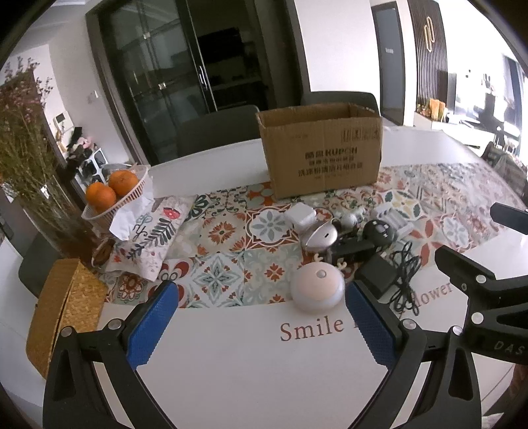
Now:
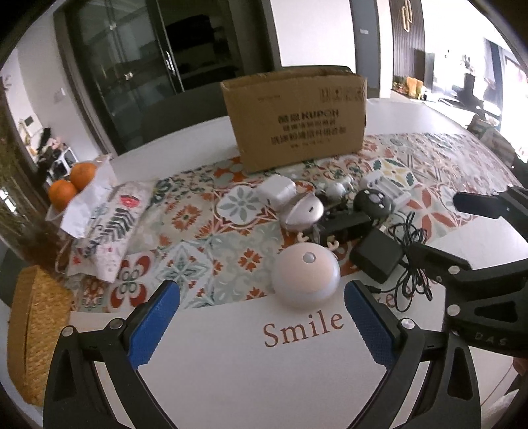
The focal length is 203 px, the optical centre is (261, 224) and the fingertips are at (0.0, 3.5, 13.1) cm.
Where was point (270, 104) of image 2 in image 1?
[299, 142]
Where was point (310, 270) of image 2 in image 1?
[321, 283]
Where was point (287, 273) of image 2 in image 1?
[303, 285]
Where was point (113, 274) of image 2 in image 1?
[155, 274]
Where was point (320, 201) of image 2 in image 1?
[335, 228]
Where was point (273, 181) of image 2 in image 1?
[297, 208]
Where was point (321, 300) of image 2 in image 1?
[328, 307]
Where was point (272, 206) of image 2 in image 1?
[296, 230]
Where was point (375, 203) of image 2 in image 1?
[380, 233]
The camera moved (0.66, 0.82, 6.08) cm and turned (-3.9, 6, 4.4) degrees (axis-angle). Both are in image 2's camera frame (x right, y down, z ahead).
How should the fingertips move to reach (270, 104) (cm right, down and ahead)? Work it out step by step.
In image 1: (299, 142)
Lens distortion: too large to triangulate
Depth ~ 24.6 cm
Right of the camera ~ 1.2 cm
Down from the camera ~ -16.6 cm
Offset = (right, down, depth) - fingertips = (1.2, -16.6, 24.6) - (0.0, 3.5, 13.1) = (1.2, -20.1, 11.5) cm
Is that point where the fingertips would close? no
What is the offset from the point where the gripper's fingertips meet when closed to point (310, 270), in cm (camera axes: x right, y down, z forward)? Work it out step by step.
In image 1: (321, 283)
Lens distortion: small
Corrected for the turn = (321, 283) rotated by (3.9, -6, -4.4) degrees = (301, 263)
Disparity in x = 301 - 310 = -9 px, too small to triangulate
Depth ~ 18.6 cm
Right of the camera ~ 4.6 cm
Down from the camera ~ 4.4 cm
Offset = (right, down, depth) - fingertips = (4.6, 4.4, 18.6) - (0.0, 3.5, 13.1) = (4.6, 0.9, 5.5) cm
Is that point where the fingertips would close? no
